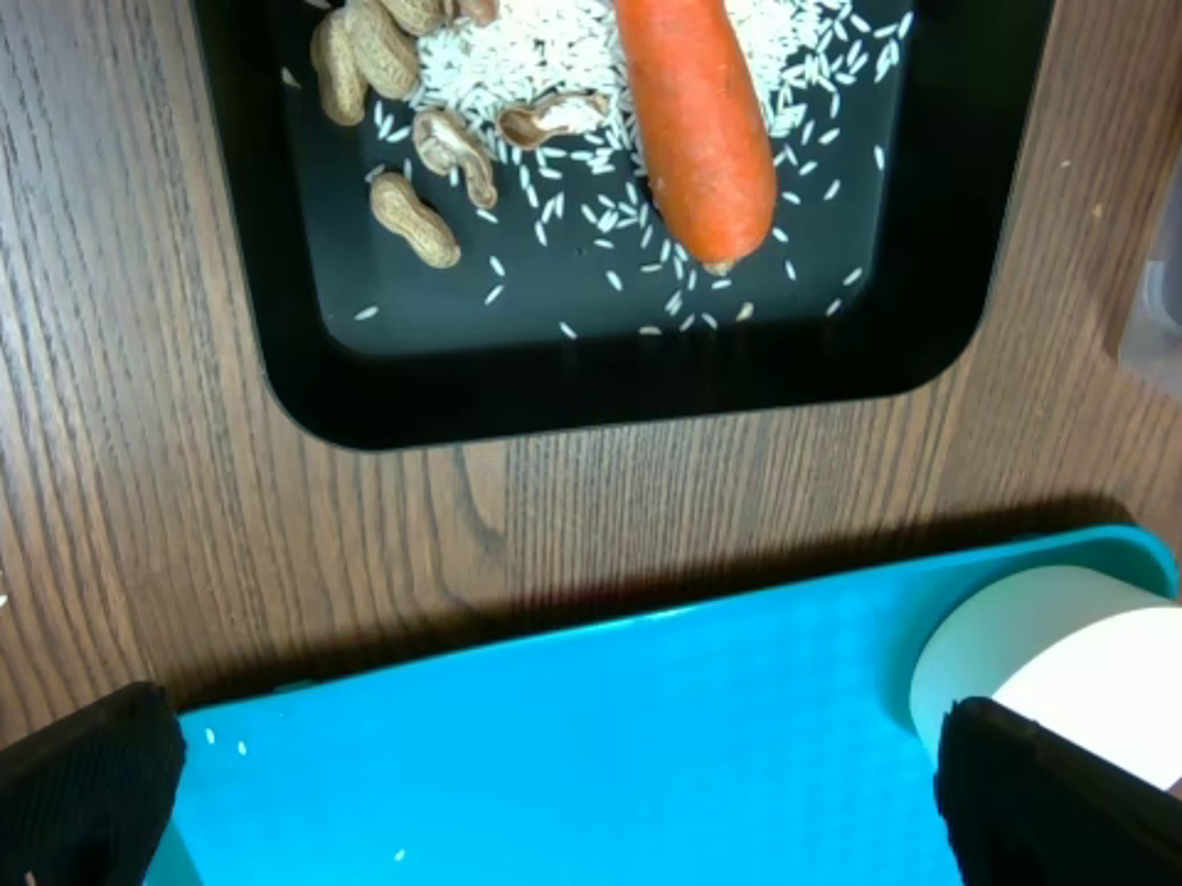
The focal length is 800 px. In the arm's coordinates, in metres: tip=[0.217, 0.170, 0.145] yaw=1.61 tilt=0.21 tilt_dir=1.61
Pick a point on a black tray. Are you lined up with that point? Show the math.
Black tray: at (451, 370)
Where the gripper would land: (448, 335)
Gap right in the picture ≈ 0.001 m
Gap up in the picture ≈ -0.010 m
Picture right, in the arm's axes = (cos(yaw), sin(yaw)) = (cos(1.61), sin(1.61)) = (-0.039, 0.999)
Picture up, in the arm's axes = (-sin(yaw), cos(yaw)) = (-0.999, -0.039)
Move = gap right · picture right + gap up · picture up = 0.001 · (-0.039, 0.999) + (-0.010) · (-0.999, -0.039) = (0.010, 0.001) m
Target = tip + move = (0.217, 0.170) + (0.010, 0.001) = (0.227, 0.171) m
Distance to move = √(0.010² + 0.001²) = 0.010 m
Lined up (within 0.02 m)? 0.010 < 0.02, so yes
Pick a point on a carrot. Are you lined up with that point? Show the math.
Carrot: at (698, 109)
Where the gripper would land: (448, 335)
Gap right in the picture ≈ 0.058 m
Gap up in the picture ≈ 0.061 m
Picture right, in the arm's axes = (cos(yaw), sin(yaw)) = (cos(1.61), sin(1.61)) = (-0.039, 0.999)
Picture up, in the arm's axes = (-sin(yaw), cos(yaw)) = (-0.999, -0.039)
Move = gap right · picture right + gap up · picture up = 0.058 · (-0.039, 0.999) + 0.061 · (-0.999, -0.039) = (-0.063, 0.056) m
Target = tip + move = (0.217, 0.170) + (-0.063, 0.056) = (0.154, 0.226) m
Distance to move = √((-0.063)² + 0.056²) = 0.084 m
Lined up (within 0.02 m)? 0.084 ≥ 0.02, so no
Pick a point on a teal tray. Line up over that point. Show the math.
Teal tray: at (675, 746)
Where the gripper would land: (448, 335)
Gap right in the picture ≈ 0.082 m
Gap up in the picture ≈ -0.178 m
Picture right, in the arm's axes = (cos(yaw), sin(yaw)) = (cos(1.61), sin(1.61)) = (-0.039, 0.999)
Picture up, in the arm's axes = (-sin(yaw), cos(yaw)) = (-0.999, -0.039)
Move = gap right · picture right + gap up · picture up = 0.082 · (-0.039, 0.999) + (-0.178) · (-0.999, -0.039) = (0.175, 0.089) m
Target = tip + move = (0.217, 0.170) + (0.175, 0.089) = (0.392, 0.259) m
Distance to move = √(0.175² + 0.089²) = 0.196 m
Lined up already (within 0.02 m)? 0.196 ≥ 0.02, so no
